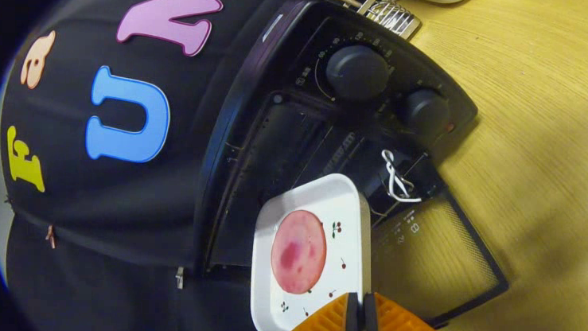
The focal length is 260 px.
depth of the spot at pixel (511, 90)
17.6 cm
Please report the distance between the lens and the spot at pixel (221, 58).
66.6 cm
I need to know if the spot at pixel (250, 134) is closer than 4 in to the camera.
no
